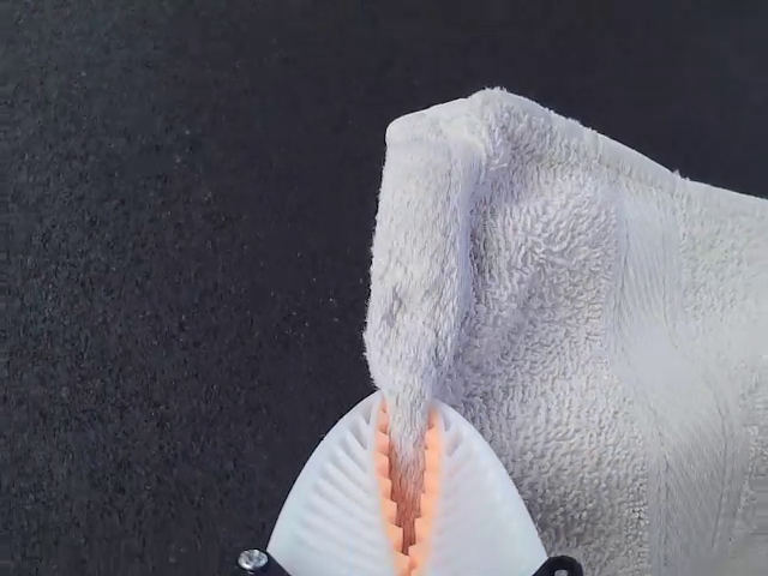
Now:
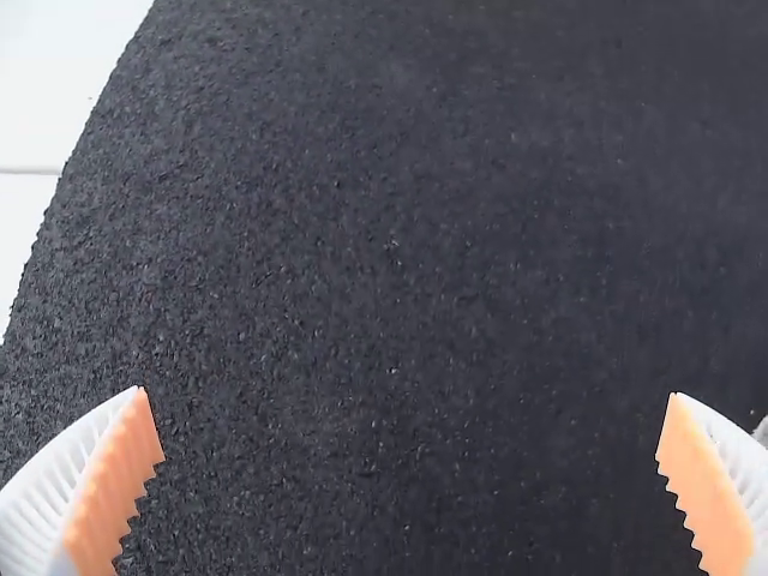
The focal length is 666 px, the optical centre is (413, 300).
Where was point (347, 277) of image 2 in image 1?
out of view
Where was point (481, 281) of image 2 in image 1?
out of view
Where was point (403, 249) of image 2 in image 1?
out of view
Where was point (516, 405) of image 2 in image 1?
out of view
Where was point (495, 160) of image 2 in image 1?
out of view
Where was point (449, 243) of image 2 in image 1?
out of view
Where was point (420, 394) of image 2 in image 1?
out of view
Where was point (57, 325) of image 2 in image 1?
out of view
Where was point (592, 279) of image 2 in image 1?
out of view
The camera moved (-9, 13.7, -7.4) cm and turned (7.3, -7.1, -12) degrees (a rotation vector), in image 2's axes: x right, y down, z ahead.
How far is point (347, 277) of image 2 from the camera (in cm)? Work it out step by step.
In image 1: out of view, so can't triangulate
Estimated depth ≈ 20.2 cm
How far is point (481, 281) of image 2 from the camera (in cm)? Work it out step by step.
In image 1: out of view, so can't triangulate
Estimated depth ≈ 20.5 cm
